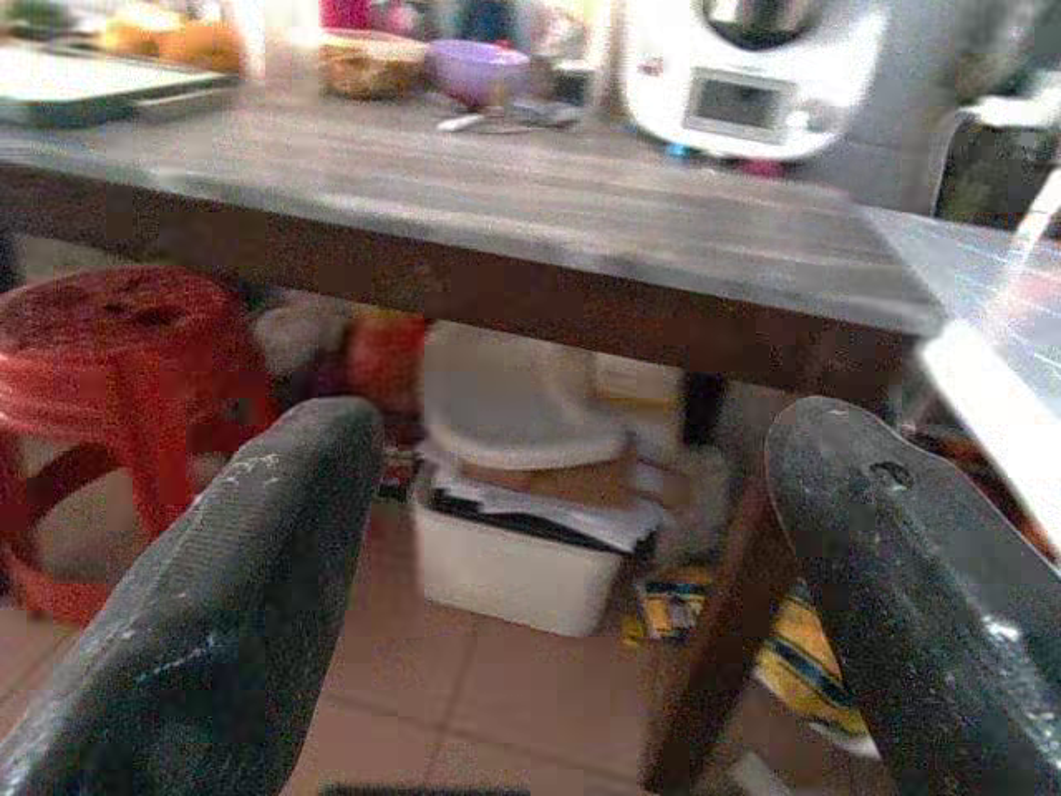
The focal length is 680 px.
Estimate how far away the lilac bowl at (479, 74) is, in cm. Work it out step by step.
Real size ≈ 13.1 cm
Edge pixels: (428, 68), (526, 81)
Size in pixels = √((526 − 428)² + (81 − 68)²) = 99 px
Depth = focal length × real size / size in pixels = 680 × 13.1 / 99 = 90.0 cm
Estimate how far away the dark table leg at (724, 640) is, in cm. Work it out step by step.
Real size ≈ 6.2 cm
Edge pixels: (696, 630), (757, 652)
Size in pixels = √((757 − 696)² + (652 − 630)²) = 65 px
Depth = focal length × real size / size in pixels = 680 × 6.2 / 65 = 64.9 cm
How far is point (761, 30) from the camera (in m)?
0.783
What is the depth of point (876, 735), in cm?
7.3
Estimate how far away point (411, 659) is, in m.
0.941
